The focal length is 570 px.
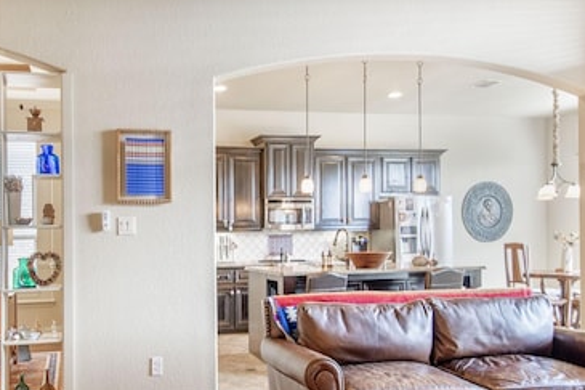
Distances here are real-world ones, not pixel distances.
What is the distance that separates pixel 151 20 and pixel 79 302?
1.94 meters

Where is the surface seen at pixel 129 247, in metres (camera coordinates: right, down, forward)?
(-1.09, 0.35, 3.73)

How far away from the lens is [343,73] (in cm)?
644

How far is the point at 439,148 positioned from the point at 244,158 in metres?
3.20

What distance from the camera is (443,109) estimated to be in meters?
8.76

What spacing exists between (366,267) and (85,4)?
3.51m

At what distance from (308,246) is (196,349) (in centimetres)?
458

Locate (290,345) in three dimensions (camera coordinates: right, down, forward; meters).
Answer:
(-0.01, 0.80, 3.03)

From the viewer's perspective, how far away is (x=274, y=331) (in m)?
3.31

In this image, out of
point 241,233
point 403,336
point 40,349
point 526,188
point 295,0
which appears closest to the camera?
point 403,336

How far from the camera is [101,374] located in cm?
360

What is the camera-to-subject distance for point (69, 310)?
3551 mm

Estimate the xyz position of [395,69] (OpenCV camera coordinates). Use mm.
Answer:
(1095, -1347, 6419)

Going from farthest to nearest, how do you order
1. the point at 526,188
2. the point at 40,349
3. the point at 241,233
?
the point at 526,188 → the point at 241,233 → the point at 40,349

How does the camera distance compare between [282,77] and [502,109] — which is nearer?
[282,77]

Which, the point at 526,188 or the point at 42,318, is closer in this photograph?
the point at 42,318

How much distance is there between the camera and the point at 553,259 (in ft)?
30.4

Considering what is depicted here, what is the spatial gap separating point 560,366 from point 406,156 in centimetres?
565

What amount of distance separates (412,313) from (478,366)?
446 mm

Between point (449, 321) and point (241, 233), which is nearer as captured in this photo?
point (449, 321)

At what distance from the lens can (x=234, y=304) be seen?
7.22 meters

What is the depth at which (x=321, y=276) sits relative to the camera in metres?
5.15

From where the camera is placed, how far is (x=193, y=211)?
390 cm
